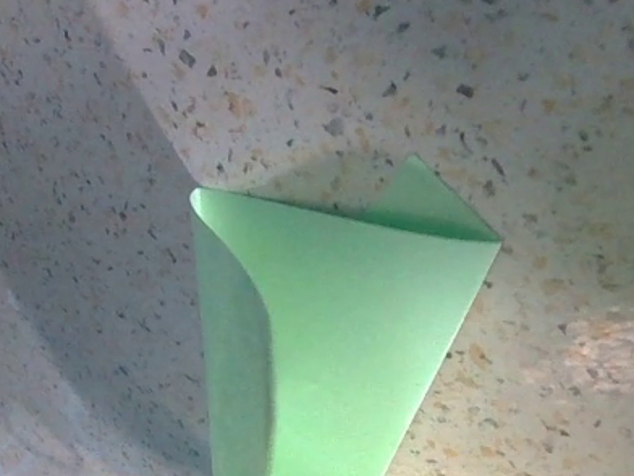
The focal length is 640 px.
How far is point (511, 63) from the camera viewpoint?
0.100m

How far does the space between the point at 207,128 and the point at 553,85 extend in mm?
76

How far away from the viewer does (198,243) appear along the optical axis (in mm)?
162

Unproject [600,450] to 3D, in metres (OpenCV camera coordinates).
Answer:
(0.052, 0.039, 0.117)

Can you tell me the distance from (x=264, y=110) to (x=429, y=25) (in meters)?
0.041

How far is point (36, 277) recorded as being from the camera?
0.767ft

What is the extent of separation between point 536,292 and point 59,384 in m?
0.220

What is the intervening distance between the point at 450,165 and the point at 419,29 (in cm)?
2.3

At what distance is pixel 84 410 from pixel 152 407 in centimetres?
5.7

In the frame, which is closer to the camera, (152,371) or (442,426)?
(442,426)

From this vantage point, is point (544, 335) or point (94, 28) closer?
point (544, 335)

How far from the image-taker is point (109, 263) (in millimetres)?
196

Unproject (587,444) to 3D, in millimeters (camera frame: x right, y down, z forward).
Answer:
(50, 38, 118)

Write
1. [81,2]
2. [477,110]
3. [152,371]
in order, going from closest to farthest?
[477,110]
[81,2]
[152,371]

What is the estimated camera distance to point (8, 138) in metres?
0.203

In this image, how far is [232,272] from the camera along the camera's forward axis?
0.482 feet

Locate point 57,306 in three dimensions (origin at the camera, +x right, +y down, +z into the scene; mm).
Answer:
(-99, 26, 233)

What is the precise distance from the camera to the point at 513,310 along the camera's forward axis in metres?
0.116

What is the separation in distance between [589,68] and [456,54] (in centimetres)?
2.0

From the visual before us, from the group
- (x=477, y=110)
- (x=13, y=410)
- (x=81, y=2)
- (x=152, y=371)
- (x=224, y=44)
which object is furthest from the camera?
(x=13, y=410)

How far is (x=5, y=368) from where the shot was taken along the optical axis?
0.298 metres

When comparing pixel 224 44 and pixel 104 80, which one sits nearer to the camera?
pixel 224 44

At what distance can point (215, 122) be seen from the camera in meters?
0.143
